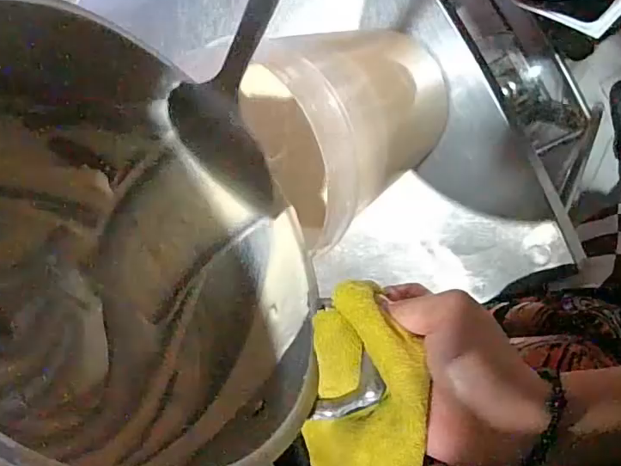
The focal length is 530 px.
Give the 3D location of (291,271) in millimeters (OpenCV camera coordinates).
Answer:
(-12, 24, 326)

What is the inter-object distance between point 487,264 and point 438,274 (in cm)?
5.8

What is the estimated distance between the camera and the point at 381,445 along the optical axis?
23.8 cm

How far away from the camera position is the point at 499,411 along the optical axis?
0.706ft

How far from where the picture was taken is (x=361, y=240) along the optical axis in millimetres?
603

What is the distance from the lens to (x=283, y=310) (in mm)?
318

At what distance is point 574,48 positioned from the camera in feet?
3.36

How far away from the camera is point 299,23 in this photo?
52.7 centimetres

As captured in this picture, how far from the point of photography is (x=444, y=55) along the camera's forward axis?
0.46 m

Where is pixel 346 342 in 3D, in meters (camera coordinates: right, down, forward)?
(0.018, 0.056, 0.266)

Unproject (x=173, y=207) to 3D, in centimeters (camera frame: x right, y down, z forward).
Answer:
(-10.2, -1.8, 38.4)

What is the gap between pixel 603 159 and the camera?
42.63 inches

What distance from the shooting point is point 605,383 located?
21.3cm
